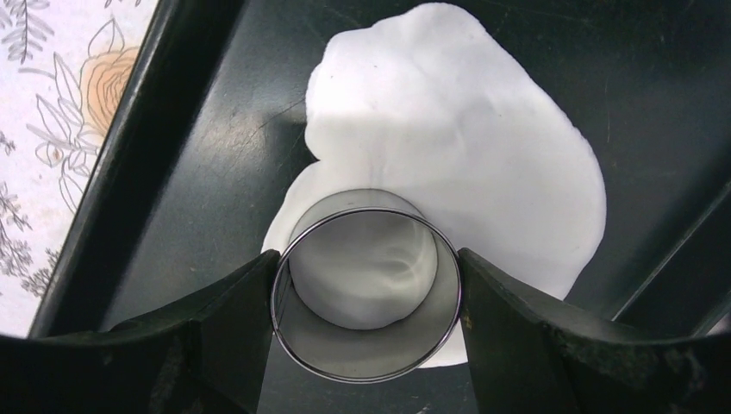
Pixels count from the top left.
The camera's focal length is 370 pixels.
Query: Please report the distance between the lens and the surface at column 504, row 197. (in millimetres) Tell me briefly.
Result: Roughly 156 millimeters from the viewpoint.
Query: Give the depth of the surface at column 17, row 151 relative to the camera. (in millimetres) Answer in a sentence.
Result: The depth is 144 millimeters.
Query: Tell me the distance from the viewpoint to the surface at column 308, row 58. (in millimetres) Tell me briefly.
Result: Maybe 141 millimeters.
